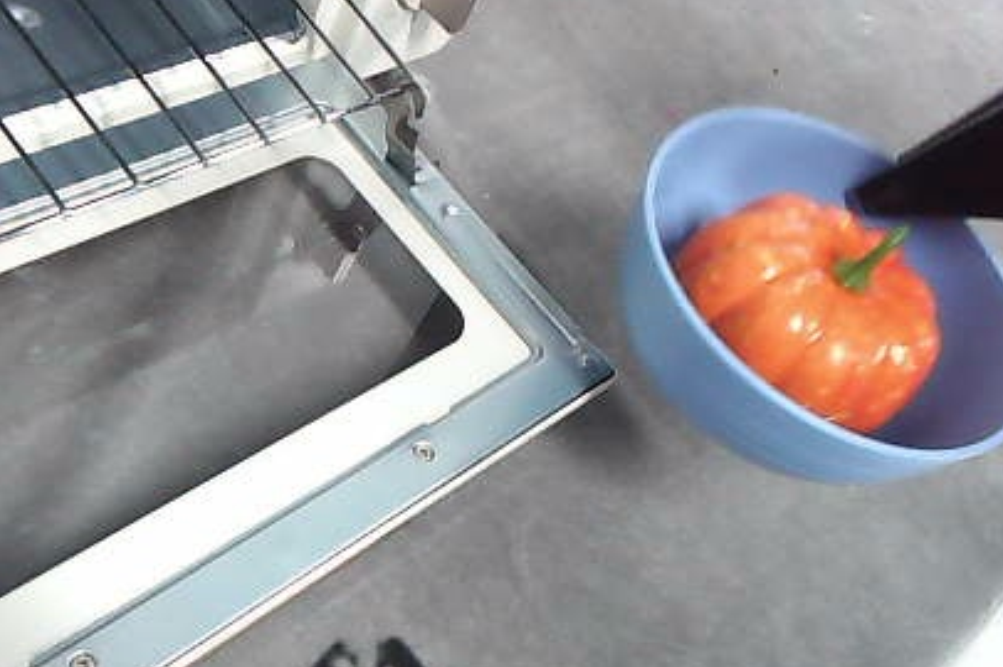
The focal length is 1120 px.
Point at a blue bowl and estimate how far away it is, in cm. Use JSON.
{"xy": [982, 394], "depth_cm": 36.4}
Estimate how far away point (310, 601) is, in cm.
35.2
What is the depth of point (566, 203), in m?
0.487
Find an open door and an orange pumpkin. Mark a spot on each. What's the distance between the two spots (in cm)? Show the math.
Open door: pixel (181, 529), depth: about 30.9 cm
Orange pumpkin: pixel (809, 307), depth: about 35.8 cm
Gap in the image plane: about 20.3 cm
Depth gap = 35.8 - 30.9 = 4.9 cm
Straight-line distance = sqrt(gap in the image plane^2 + depth gap^2) = sqrt(20.3^2 + 4.9^2) = 20.9 cm
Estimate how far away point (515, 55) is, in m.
0.529
